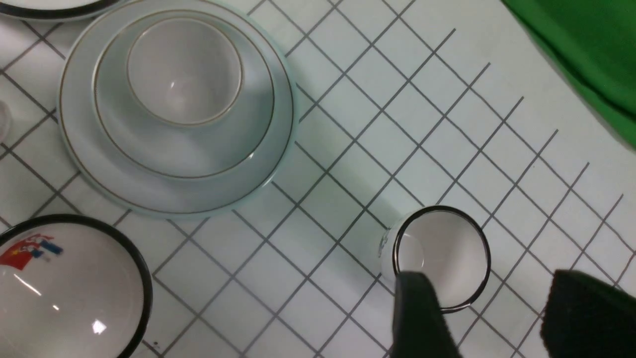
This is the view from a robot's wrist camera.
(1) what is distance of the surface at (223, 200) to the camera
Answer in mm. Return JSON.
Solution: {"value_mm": 359}
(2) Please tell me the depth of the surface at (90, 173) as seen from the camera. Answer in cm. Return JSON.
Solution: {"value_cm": 33.7}
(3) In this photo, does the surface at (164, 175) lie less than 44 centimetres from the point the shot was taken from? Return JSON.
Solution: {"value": true}
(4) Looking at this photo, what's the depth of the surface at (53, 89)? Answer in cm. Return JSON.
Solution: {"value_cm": 35.4}
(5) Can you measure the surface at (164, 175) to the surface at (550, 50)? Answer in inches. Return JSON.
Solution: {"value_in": 15.4}
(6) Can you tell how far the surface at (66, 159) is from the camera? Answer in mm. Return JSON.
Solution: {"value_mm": 351}
